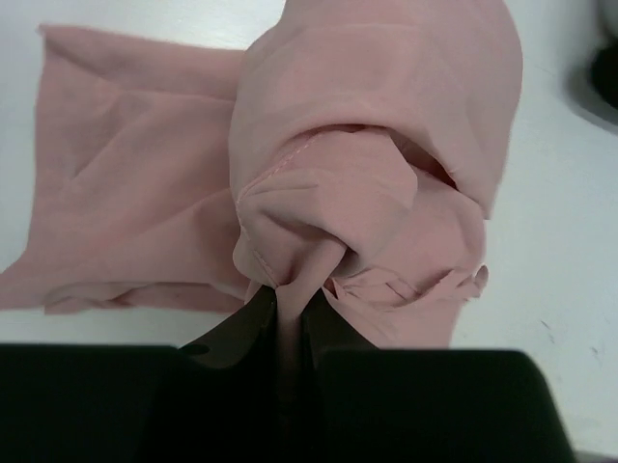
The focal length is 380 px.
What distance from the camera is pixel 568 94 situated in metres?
0.379

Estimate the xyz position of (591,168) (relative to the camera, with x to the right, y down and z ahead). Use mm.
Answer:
(303, -74, 402)

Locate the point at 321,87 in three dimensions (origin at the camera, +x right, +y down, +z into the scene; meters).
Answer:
(0.004, -0.055, 0.139)

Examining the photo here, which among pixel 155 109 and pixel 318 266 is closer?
pixel 318 266

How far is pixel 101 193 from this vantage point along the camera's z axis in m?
0.279

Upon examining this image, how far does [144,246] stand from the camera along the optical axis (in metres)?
0.280

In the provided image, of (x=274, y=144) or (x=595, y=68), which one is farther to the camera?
(x=595, y=68)

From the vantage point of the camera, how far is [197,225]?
283 millimetres

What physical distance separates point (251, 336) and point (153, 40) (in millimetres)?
273

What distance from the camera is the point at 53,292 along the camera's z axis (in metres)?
0.285

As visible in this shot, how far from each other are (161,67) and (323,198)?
0.221 m

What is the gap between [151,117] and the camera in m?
0.274

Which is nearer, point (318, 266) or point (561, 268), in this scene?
point (318, 266)

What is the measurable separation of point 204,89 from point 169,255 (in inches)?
5.02

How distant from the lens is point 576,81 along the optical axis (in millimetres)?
379

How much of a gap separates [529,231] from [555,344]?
14.6cm

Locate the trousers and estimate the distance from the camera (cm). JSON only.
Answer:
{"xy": [371, 134], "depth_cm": 13.9}

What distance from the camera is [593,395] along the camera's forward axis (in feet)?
1.519
